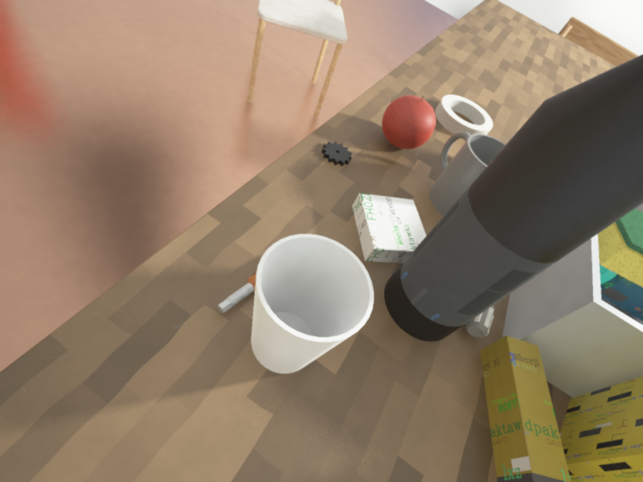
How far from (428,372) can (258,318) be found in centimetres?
19.9

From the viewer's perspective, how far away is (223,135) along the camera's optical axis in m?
1.758

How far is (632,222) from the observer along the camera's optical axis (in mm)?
413

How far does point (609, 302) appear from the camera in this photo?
505mm

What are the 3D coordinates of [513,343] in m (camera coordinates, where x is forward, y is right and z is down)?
(0.356, 0.191, 0.101)

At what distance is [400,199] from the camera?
18.21 inches

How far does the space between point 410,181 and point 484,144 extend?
0.110m

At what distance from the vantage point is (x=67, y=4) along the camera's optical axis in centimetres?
200.7

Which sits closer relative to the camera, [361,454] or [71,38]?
[361,454]

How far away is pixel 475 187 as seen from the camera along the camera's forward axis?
0.914ft

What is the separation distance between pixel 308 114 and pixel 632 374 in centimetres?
197.7

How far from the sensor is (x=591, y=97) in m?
0.206

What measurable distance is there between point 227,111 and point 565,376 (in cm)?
186.3

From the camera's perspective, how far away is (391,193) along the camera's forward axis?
0.507 metres

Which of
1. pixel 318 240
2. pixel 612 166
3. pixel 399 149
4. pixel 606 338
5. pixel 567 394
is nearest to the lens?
pixel 612 166

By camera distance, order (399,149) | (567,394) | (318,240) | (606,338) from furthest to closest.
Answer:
1. (399,149)
2. (567,394)
3. (606,338)
4. (318,240)

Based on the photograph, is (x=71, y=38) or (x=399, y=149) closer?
(x=399, y=149)

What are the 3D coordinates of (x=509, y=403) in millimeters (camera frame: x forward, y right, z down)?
(329, 171, 149)

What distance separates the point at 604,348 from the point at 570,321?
4.0 cm

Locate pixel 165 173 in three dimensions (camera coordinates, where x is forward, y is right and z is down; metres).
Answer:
(1.510, -0.655, -0.285)

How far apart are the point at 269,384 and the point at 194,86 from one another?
1.971 m

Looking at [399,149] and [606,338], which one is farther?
[399,149]

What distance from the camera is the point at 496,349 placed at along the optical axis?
1.206 feet
